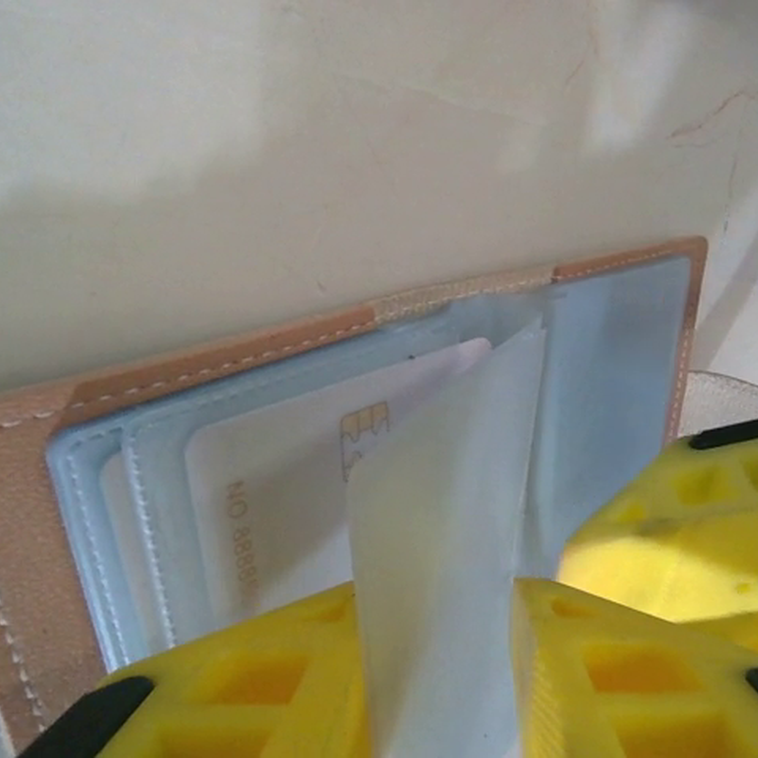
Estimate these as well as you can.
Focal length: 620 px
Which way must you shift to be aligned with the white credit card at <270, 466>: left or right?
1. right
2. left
2
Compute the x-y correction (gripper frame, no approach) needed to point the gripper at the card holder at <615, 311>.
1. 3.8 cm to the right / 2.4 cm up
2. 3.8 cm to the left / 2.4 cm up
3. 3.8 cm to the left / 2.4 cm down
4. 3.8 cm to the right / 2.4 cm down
1
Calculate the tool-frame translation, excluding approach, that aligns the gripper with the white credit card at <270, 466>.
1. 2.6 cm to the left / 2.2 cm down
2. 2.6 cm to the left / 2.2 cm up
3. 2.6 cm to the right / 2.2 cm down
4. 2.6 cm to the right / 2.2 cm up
2
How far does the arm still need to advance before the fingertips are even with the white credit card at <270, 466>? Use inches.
0.2 in
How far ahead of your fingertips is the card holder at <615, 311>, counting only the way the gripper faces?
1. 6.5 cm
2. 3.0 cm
1
